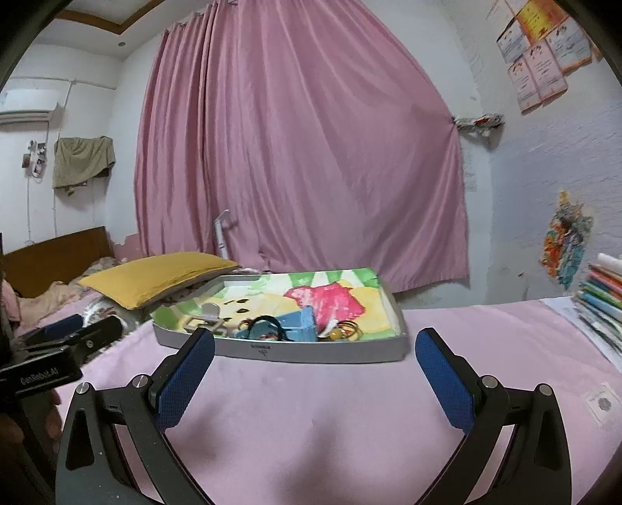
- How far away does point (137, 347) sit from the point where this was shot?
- 27.3 centimeters.
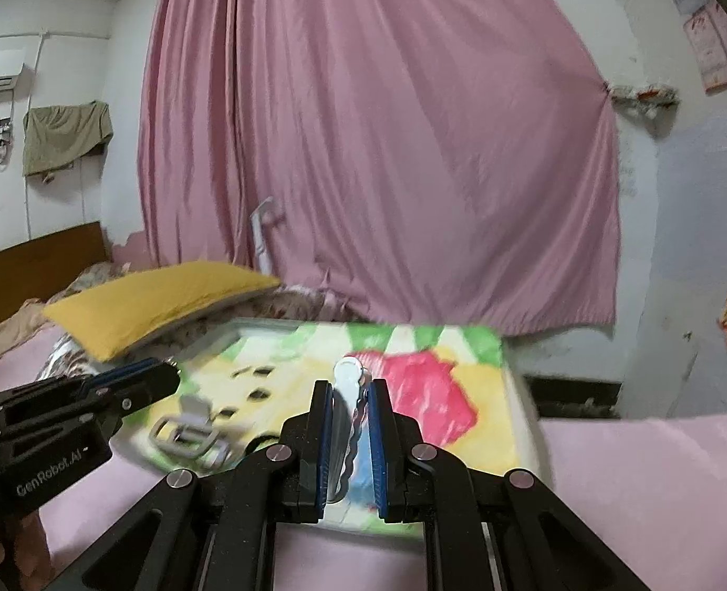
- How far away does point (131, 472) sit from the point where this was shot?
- 18.4 centimeters.
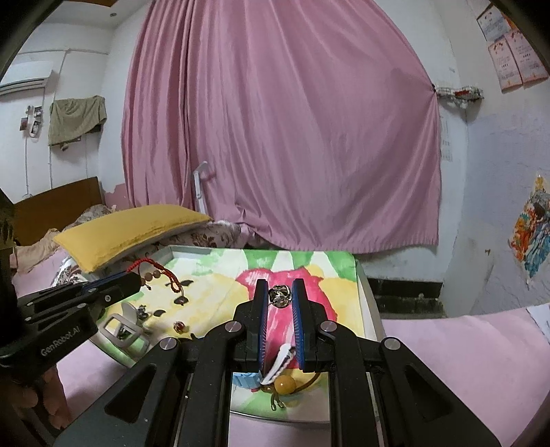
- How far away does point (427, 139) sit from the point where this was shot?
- 88.0 centimeters.
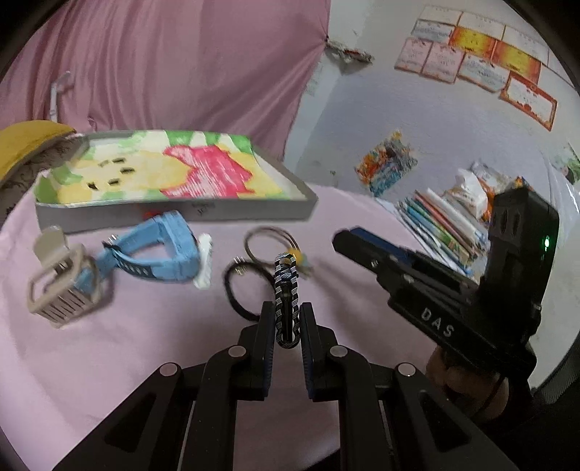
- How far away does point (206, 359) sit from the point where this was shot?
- 12.7 centimeters.
